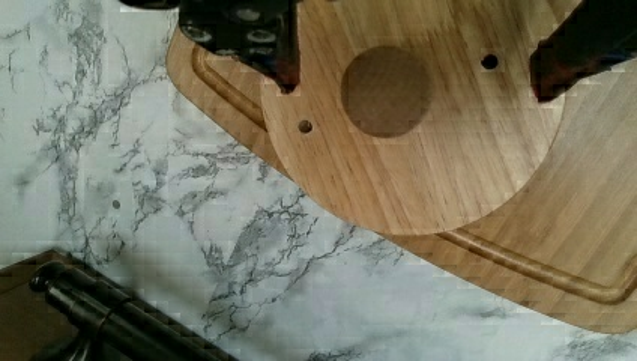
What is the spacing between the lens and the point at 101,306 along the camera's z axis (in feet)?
0.775

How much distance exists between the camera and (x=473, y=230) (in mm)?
246

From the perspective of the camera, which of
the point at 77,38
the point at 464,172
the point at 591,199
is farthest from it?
the point at 77,38

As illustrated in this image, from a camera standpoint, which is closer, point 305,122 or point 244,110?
point 305,122

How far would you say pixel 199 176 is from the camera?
11.81 inches

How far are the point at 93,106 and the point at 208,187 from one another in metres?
0.096

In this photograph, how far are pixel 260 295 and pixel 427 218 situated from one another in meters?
0.140

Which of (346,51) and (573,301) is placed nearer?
(346,51)

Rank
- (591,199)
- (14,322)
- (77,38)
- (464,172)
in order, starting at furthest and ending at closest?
(77,38) → (14,322) → (591,199) → (464,172)

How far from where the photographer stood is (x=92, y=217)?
1.072 ft

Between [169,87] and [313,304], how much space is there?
6.50 inches

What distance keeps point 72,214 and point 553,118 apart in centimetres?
31.1

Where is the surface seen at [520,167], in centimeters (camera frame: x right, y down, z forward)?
(8.5, -0.3, 20.3)

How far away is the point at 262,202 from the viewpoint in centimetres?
29.3

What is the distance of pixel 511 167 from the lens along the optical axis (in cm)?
20.4

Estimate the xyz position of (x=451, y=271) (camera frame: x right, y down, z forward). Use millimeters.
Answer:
(69, 52, 254)

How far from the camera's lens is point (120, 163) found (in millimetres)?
312

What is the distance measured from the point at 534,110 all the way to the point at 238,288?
0.692ft

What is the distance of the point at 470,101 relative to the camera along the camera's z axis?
0.661ft

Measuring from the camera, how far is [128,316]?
23.6 centimetres

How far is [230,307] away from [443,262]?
0.147m

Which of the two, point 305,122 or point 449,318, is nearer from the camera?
point 305,122

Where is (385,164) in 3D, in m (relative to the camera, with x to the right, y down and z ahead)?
(0.028, -0.005, 0.216)
